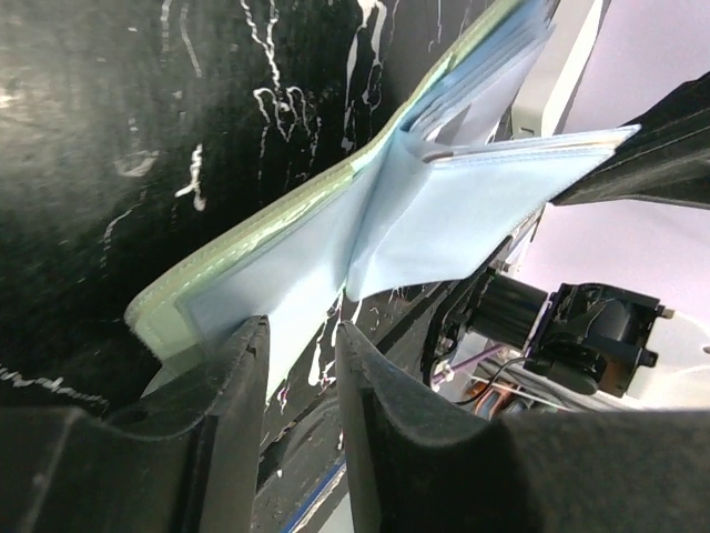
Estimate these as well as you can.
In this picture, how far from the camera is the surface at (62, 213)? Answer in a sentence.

Along the camera's viewing axis, the surface at (62, 213) is 0.083 m out.

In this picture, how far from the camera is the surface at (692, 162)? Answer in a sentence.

Along the camera's viewing axis, the surface at (692, 162) is 0.144 m out.

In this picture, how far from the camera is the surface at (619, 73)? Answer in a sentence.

Along the camera's viewing axis, the surface at (619, 73) is 0.589 m out.

